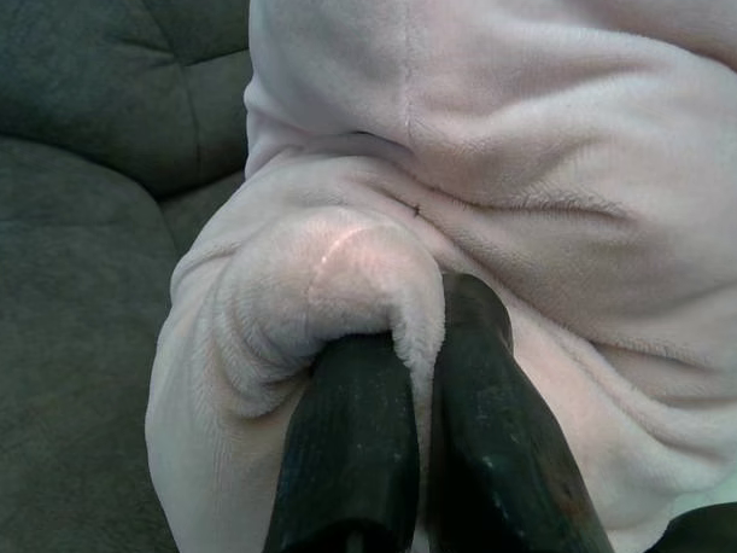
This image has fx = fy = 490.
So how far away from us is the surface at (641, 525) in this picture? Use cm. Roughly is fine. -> The surface at (641, 525) sits about 11 cm away.
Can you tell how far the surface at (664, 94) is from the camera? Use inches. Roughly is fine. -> I'd say 3 in.
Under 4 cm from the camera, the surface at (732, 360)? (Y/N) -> N
